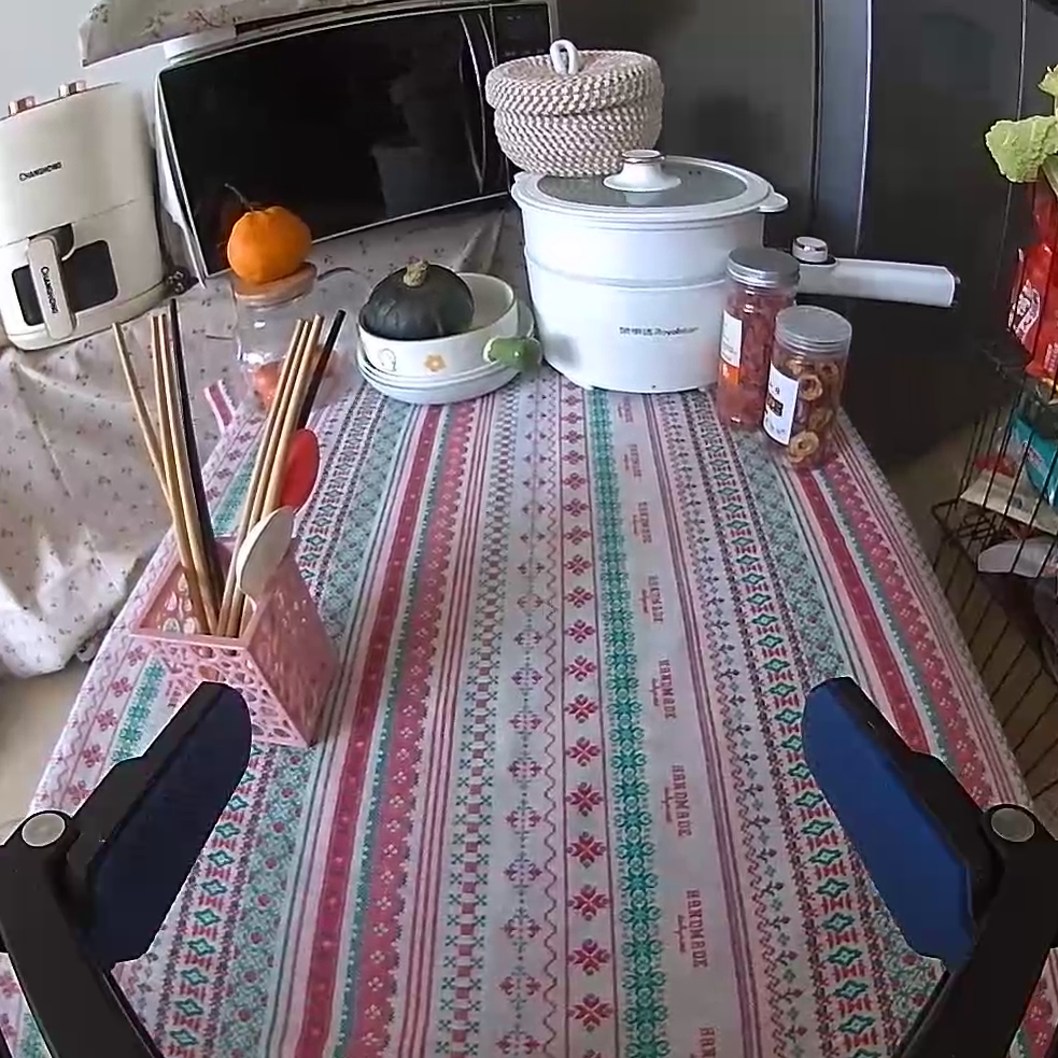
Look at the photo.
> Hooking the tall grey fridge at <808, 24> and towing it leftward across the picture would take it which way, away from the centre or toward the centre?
toward the centre
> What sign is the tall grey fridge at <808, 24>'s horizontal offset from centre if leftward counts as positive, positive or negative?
negative
